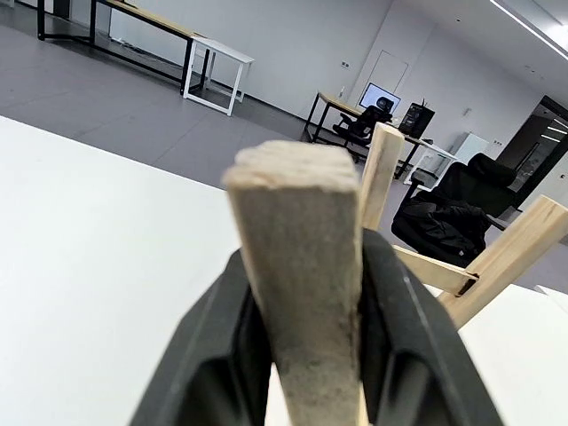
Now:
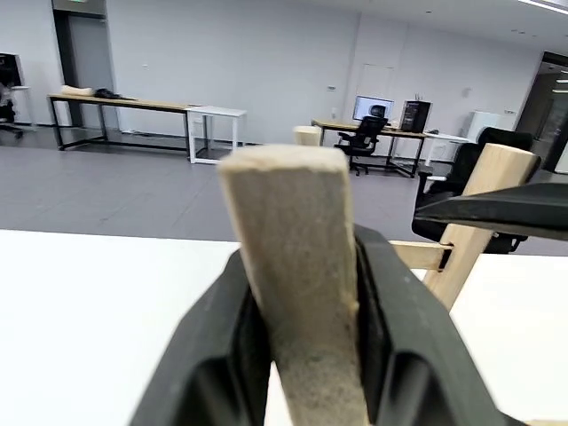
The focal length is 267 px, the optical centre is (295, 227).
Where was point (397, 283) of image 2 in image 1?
on the gripper
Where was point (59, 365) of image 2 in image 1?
[125, 277]
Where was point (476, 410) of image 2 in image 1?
on the gripper
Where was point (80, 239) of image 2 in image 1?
[117, 159]
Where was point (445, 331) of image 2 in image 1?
on the gripper
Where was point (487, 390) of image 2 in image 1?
on the gripper
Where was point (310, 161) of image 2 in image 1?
moved
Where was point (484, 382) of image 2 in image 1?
on the gripper
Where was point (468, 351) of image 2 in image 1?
on the gripper
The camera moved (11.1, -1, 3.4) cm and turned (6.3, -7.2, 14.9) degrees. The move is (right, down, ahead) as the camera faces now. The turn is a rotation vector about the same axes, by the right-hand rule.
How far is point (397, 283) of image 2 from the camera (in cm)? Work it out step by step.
Match in image 1: it moves with the camera, so can't triangulate
Depth by eye ≈ 6.1 cm
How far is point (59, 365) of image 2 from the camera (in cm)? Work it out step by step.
Match in image 1: (125, 277)
Lens distortion: small
Corrected for the turn = (125, 277) rotated by (-6.3, 7.2, -14.9) degrees = (185, 341)
Parallax in x = 185 - 59 = 126 px
Pixels from centre = 185 - 295 = -110 px
Depth = (focal length · move right - pixels from centre · move ahead) / parallax = (267 · 11.1 - (-110) · 3.4) / 126 = (2963.7 - (-374)) / 126 = 3337.7 / 126 = 26.5 cm
